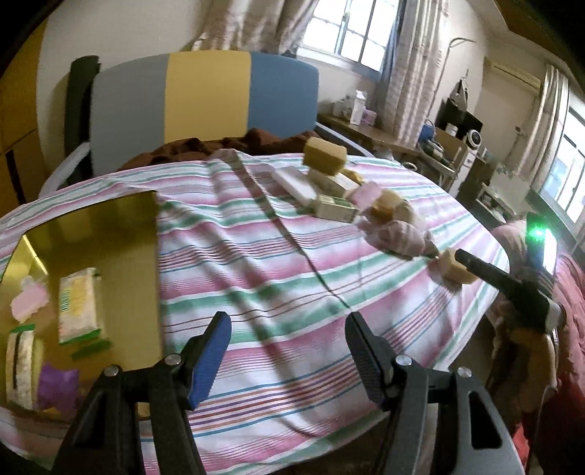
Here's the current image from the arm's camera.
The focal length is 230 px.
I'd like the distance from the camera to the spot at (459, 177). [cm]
About 178.2 centimeters from the camera.
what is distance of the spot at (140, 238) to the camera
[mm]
Depth: 263 millimeters.
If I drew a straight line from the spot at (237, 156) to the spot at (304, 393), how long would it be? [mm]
Best guess: 459 millimeters.
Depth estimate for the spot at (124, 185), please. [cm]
I'd estimate 33.0 centimeters.
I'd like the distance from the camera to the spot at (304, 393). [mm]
That's 171 millimeters.
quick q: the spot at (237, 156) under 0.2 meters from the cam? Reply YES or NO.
NO
